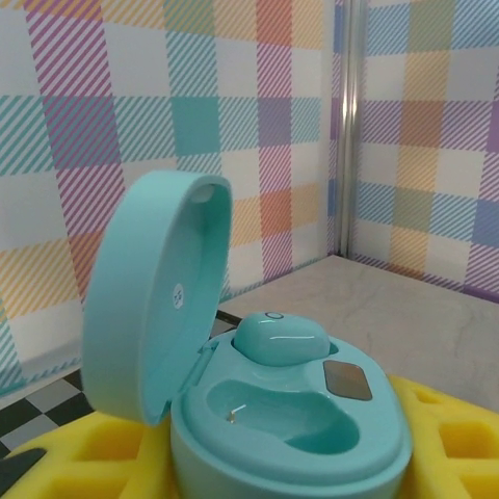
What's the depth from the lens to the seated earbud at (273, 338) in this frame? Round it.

About 8 cm.

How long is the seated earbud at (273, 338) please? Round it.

About 2 cm.

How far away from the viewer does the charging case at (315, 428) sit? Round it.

About 7 cm.

